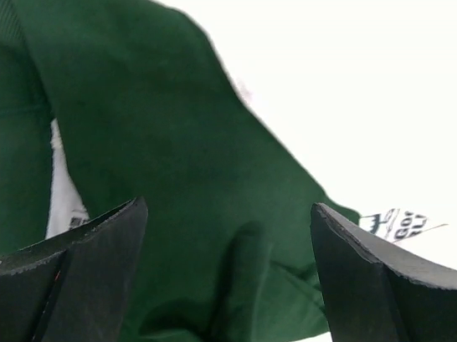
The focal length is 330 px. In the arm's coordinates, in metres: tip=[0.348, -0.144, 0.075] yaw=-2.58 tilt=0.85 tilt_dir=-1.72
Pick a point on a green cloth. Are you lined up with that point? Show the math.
Green cloth: at (75, 50)
Where the gripper would land, going straight down: (177, 179)
Error right in the picture ≈ -0.048 m
Error up in the picture ≈ 0.069 m
Picture right, in the arm's axes = (cos(yaw), sin(yaw)) = (cos(-2.58), sin(-2.58)) = (-0.846, -0.533)
Picture up, in the arm's axes = (-sin(yaw), cos(yaw)) = (0.533, -0.846)
Move = error right · picture right + error up · picture up = -0.048 · (-0.846, -0.533) + 0.069 · (0.533, -0.846) = (0.077, -0.033) m
Target = tip + move = (0.348, -0.144) + (0.077, -0.033) = (0.425, -0.177) m
Distance to move = √(0.077² + (-0.033)²) = 0.084 m
Lined up (within 0.02 m)? 0.084 ≥ 0.02, so no
